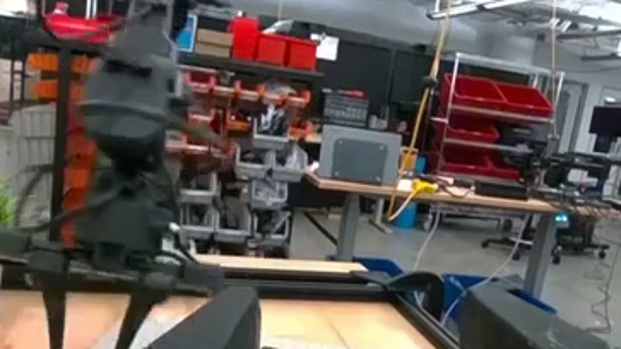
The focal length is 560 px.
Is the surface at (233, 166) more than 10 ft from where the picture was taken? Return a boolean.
False
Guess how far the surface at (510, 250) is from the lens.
Around 14 ft.
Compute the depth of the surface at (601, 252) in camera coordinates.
Around 15 ft.
